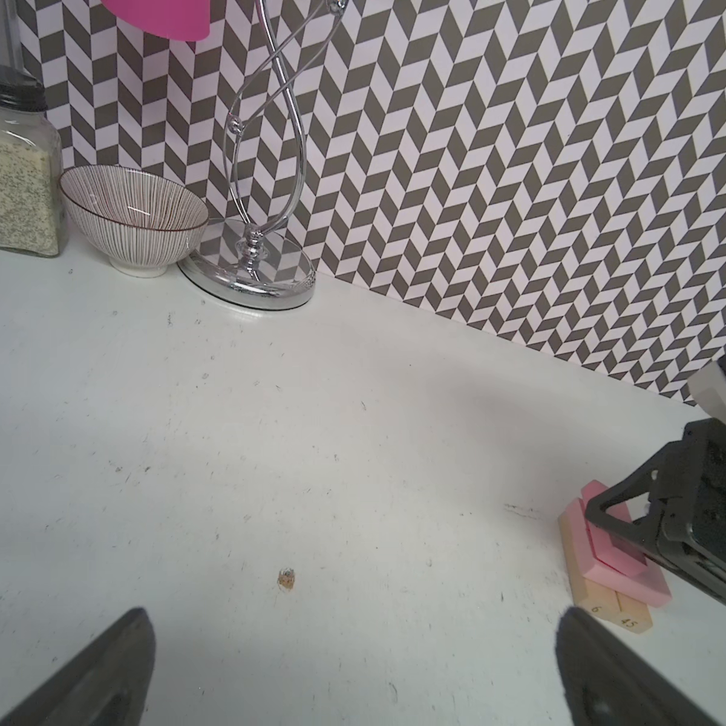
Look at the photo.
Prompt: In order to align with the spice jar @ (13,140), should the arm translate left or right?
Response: Left, as far as I can tell.

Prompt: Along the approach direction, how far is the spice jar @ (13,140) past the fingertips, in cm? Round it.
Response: Approx. 28 cm.

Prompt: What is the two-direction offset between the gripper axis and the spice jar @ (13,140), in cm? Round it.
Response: Move the gripper 23 cm left and 11 cm up.

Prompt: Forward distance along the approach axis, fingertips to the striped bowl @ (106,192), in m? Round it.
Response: About 0.36 m, forward only.

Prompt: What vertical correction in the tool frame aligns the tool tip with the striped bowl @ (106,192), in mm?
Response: Go 75 mm up.

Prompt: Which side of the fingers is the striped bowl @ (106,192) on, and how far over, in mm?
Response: About 219 mm left.

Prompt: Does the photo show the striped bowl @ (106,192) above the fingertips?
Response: Yes.

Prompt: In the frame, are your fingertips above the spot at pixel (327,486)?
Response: No.

